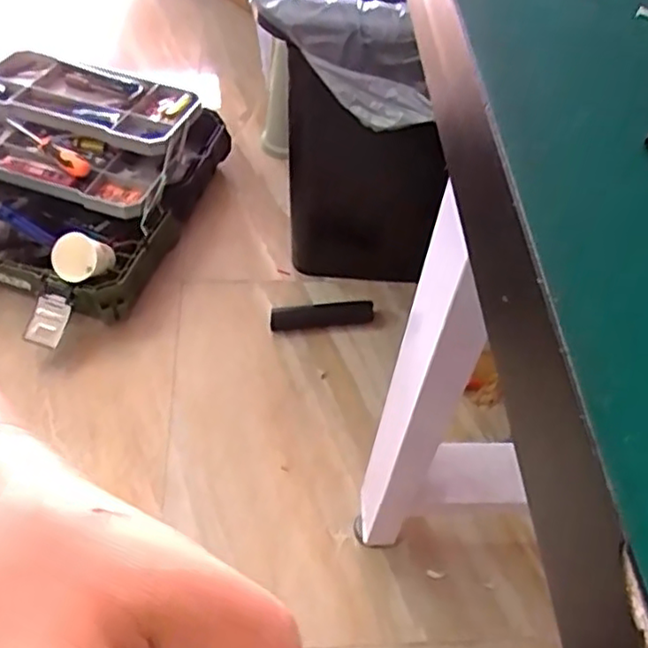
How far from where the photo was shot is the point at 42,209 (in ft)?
3.767

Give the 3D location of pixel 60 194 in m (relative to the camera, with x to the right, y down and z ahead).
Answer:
(-0.436, -0.214, 1.110)

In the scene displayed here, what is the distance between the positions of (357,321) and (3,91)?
0.713m

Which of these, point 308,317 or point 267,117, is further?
point 267,117

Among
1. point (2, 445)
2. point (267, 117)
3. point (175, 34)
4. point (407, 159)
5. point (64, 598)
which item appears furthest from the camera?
point (175, 34)

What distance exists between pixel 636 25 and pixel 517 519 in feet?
2.781

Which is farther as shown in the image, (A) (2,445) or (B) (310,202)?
(B) (310,202)

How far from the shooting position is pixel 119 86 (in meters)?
1.163

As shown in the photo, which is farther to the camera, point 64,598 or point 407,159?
point 407,159

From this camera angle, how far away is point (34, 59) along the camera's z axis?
1231mm

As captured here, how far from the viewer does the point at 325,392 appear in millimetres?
1079

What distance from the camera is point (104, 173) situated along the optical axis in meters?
1.113

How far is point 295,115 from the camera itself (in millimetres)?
899

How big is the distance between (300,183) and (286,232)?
189 millimetres

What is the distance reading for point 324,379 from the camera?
1.094 m

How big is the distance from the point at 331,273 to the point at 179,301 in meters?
0.277

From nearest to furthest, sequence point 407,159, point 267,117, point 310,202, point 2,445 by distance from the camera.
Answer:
point 2,445 → point 407,159 → point 310,202 → point 267,117

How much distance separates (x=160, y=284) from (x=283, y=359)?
0.246 meters

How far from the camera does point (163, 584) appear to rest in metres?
0.140

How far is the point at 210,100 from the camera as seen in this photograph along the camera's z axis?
1.511 m

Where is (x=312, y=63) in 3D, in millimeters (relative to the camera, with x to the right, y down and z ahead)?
(-13, -294, 753)

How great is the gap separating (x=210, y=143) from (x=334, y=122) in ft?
1.473

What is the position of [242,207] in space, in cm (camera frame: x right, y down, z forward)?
(-15.5, -22.3, 127.7)
